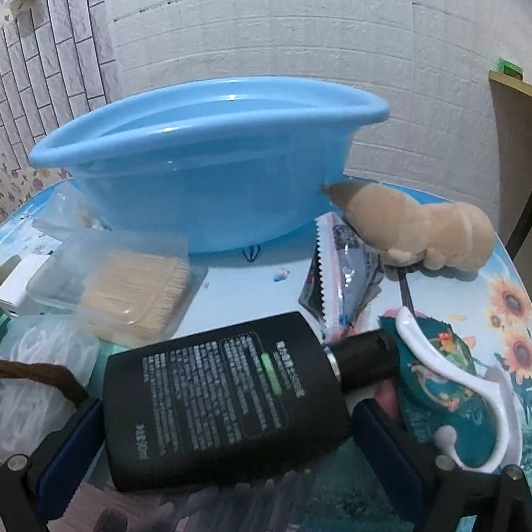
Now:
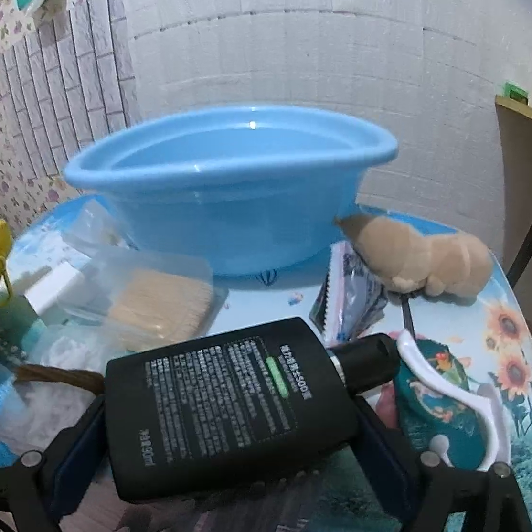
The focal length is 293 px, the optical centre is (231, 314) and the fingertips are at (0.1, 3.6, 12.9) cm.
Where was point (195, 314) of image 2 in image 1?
[170, 296]
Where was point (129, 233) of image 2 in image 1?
[101, 213]
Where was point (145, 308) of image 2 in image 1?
[118, 292]
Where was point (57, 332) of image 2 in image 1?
[27, 324]
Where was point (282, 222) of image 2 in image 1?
[266, 191]
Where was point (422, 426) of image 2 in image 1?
[425, 415]
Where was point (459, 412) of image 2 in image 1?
[466, 399]
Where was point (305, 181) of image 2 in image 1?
[287, 145]
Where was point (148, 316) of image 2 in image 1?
[120, 301]
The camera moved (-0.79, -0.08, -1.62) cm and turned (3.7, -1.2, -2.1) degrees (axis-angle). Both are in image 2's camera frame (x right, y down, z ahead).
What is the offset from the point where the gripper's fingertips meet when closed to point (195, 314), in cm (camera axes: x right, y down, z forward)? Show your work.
Match in image 1: (170, 296)
Lens distortion: small
With the camera's turn undone = (170, 296) rotated by (-3.7, 1.2, 2.1) degrees = (177, 313)
Disparity in x = 177 − 195 = -18 px
Pixels from centre = 177 − 231 = -54 px
Depth = (focal length × move right − pixels from centre × move ahead) ÷ disparity = (293 × (-0.79) − (-54) × (-1.62)) ÷ (-18) = (-231.47 − 87.48) ÷ (-18) = -318.95 ÷ (-18) = 17.7 cm
Right of the camera = (x − centre x) × depth ÷ focal length = (195 − 231) × 17.7 ÷ 293 = -2.2 cm
Down from the camera = (y − centre y) × depth ÷ focal length = (314 − 314) × 17.7 ÷ 293 = 0.0 cm
From the fingertips = (right, down, depth) − fingertips = (-2.2, 0.0, 17.7) − (0.1, 3.6, 12.9) = (-2.3, -3.6, 4.8) cm
Is that point where the fingertips would close? no
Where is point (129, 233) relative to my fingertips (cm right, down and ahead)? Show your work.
Match in image 1: (101, 213)
Lens distortion: too large to triangulate
Estimated depth ≈ 19.1 cm
Right of the camera ≈ -7.1 cm
Down from the camera ≈ -5.7 cm
From the fingertips = (right, down, depth) − fingertips = (-7.1, -5.7, 19.1) − (0.1, 3.6, 12.9) = (-7.2, -9.3, 6.2) cm
Is that point where the fingertips would close? no
